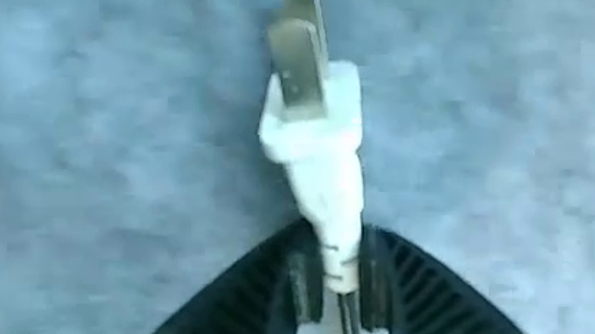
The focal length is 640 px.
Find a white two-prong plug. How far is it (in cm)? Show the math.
Pixel: (311, 112)
Endpoints: (261, 141), (360, 141)
Size in the image = 360 - 261 = 99 px
Physical size ~ 1.4 cm
Distance = focal length * physical size / size in the image = 640 * 1.4 / 99 = 9.1 cm
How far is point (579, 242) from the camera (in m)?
0.123
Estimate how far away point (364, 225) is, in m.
0.117
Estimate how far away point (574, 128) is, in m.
0.114
